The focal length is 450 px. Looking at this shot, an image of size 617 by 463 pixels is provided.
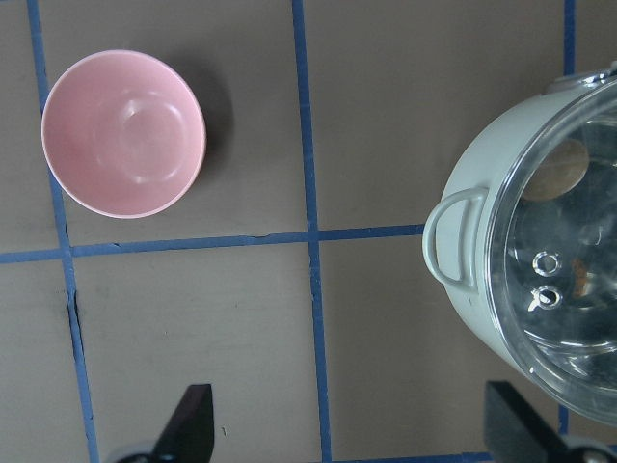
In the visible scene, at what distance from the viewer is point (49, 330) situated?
0.442 m

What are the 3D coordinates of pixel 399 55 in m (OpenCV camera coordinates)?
(0.078, -0.158, 0.402)

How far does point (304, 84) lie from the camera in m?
0.407

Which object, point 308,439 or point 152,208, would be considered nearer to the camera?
point 152,208

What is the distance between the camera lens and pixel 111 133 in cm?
40.8

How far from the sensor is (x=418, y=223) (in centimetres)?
42.1

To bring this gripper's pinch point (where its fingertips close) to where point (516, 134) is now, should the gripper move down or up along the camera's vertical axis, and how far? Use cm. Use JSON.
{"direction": "up", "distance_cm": 12.5}

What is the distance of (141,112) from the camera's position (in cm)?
40.7

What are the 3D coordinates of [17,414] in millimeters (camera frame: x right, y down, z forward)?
(-302, 188, 454)

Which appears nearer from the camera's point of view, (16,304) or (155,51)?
(155,51)

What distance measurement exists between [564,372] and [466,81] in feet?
0.836

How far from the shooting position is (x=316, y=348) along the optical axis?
0.439 m

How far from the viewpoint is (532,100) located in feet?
1.191

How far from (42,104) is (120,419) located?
12.45 inches

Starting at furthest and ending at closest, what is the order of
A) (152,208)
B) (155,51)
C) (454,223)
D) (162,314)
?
(162,314) → (155,51) → (152,208) → (454,223)

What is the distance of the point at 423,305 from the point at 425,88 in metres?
0.203

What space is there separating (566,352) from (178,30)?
43.2cm

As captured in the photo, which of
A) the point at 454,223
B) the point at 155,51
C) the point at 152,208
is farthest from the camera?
the point at 155,51

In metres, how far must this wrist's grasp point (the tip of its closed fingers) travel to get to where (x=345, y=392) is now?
0.302

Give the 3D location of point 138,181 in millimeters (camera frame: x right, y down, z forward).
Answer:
(-161, -45, 411)

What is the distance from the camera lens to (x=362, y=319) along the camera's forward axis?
43.4 cm

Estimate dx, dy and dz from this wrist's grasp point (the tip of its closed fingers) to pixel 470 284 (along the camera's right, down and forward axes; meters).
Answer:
(0.098, -0.021, 0.149)

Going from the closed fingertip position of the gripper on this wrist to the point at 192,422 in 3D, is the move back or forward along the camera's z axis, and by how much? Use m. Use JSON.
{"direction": "back", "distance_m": 0.038}

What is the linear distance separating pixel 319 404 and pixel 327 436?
0.035 metres

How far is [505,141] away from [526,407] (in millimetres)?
235

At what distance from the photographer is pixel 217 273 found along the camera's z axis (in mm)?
431

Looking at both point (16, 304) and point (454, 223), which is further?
point (16, 304)
